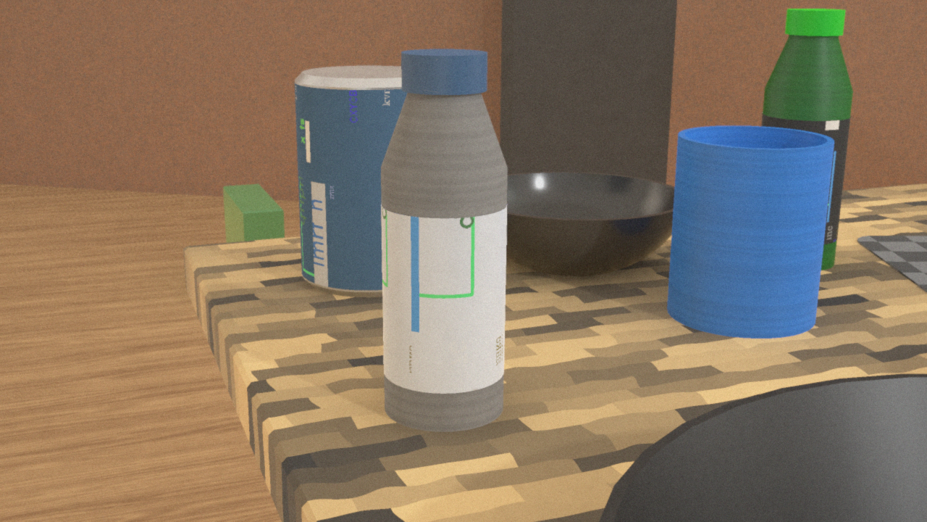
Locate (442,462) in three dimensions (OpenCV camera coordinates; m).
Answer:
(-0.007, 0.068, 0.352)

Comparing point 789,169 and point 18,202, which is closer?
point 789,169

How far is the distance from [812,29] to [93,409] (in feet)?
5.26

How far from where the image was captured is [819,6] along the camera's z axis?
297.2 cm

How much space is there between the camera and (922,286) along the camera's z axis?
21.57 inches

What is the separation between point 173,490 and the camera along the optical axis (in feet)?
5.16

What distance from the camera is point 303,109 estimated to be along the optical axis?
512 millimetres

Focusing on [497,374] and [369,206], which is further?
[369,206]

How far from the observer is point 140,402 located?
74.33 inches

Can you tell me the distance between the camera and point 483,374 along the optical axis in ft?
1.23

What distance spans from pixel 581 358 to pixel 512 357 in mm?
30

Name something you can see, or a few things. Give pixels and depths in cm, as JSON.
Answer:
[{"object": "bowl", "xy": [585, 236], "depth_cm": 52.5}]

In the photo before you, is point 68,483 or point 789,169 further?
point 68,483

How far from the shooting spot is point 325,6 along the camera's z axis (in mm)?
3296

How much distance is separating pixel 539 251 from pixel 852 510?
0.869 feet

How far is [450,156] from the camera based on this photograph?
35.1 centimetres

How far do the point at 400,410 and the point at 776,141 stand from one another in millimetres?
246

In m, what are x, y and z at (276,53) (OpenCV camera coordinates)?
(-0.609, -0.675, 3.374)
